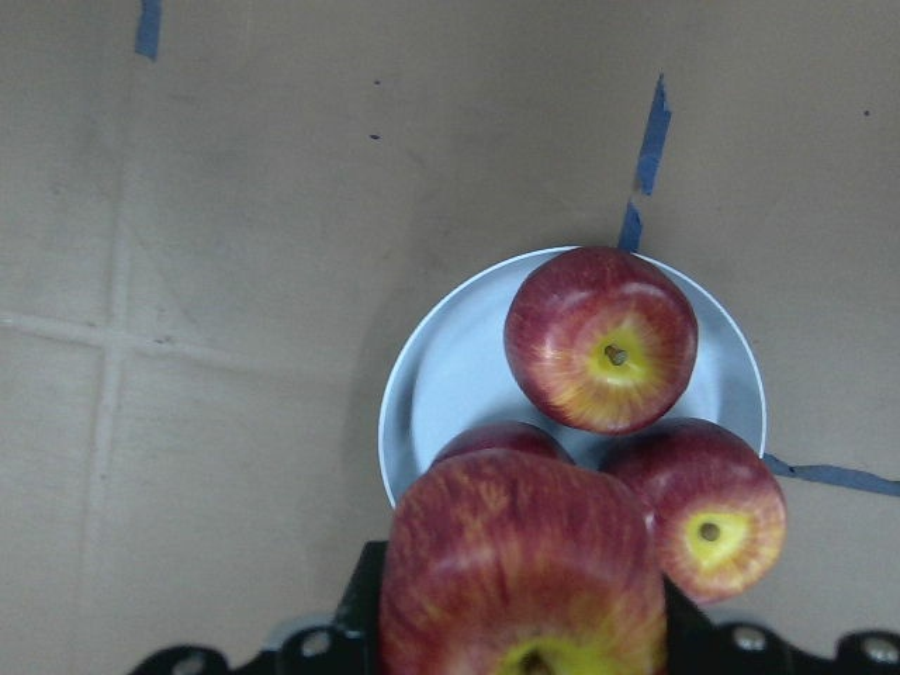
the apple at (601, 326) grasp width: 75 millimetres.
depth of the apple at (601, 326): 246 millimetres.
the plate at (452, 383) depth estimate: 316 millimetres.
